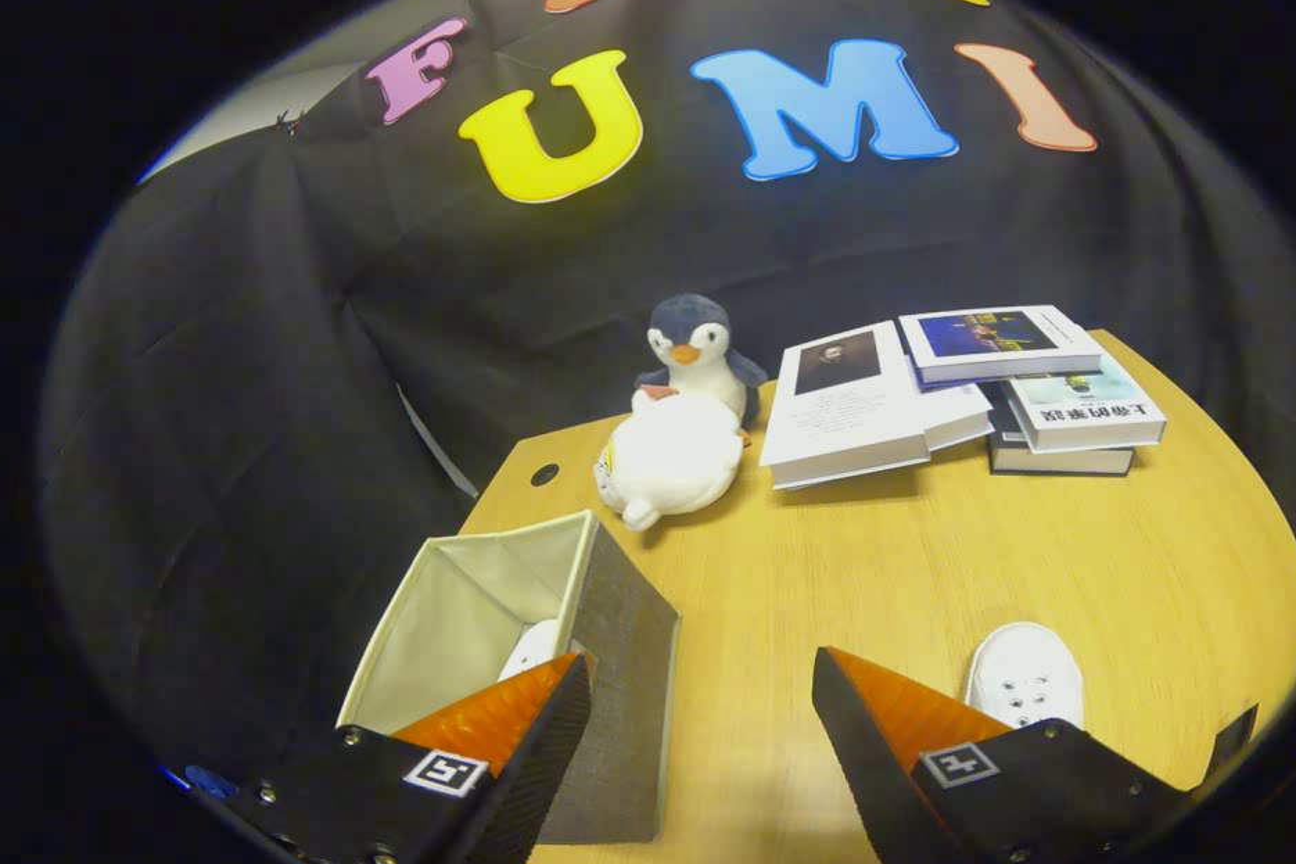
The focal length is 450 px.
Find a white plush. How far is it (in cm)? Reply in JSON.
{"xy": [670, 456], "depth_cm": 48.5}
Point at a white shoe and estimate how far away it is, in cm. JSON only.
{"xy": [1022, 689], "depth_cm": 21.4}
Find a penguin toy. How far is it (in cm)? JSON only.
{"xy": [707, 370], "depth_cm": 55.6}
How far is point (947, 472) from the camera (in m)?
0.430
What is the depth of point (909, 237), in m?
0.581
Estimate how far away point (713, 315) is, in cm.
52.1
